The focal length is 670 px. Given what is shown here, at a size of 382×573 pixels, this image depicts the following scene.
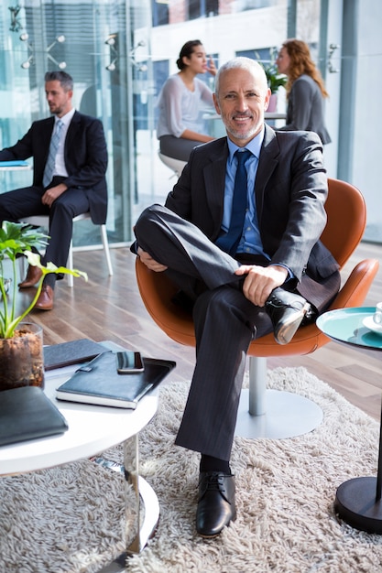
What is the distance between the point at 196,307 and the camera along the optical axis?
6.52 ft

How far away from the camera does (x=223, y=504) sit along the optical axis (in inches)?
68.2

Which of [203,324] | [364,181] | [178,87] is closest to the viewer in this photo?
[203,324]

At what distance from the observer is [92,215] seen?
178 inches

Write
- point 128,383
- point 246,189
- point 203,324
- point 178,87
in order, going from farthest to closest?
point 178,87
point 246,189
point 203,324
point 128,383

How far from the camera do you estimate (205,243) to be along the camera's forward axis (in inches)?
77.2

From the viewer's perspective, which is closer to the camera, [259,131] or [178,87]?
[259,131]

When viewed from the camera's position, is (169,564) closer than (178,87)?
Yes

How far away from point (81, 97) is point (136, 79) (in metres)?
0.52

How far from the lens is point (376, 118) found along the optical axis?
620 cm

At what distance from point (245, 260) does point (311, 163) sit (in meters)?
0.39

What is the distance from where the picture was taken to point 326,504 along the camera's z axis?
1.80m

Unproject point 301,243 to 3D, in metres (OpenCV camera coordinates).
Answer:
(0.33, -0.13, 2.02)

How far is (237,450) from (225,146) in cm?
103

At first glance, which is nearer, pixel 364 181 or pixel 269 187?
pixel 269 187

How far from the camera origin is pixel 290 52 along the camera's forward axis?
4.77 metres

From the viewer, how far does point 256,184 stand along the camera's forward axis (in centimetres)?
223

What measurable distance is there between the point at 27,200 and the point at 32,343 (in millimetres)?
3205

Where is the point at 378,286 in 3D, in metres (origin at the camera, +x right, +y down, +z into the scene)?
(1.22, 0.00, 4.35)

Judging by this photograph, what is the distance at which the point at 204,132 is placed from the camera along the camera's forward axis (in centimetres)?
610

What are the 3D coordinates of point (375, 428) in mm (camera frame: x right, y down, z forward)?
(617, 477, 2240)

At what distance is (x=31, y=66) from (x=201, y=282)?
12.6ft

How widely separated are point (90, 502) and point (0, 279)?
2.40ft
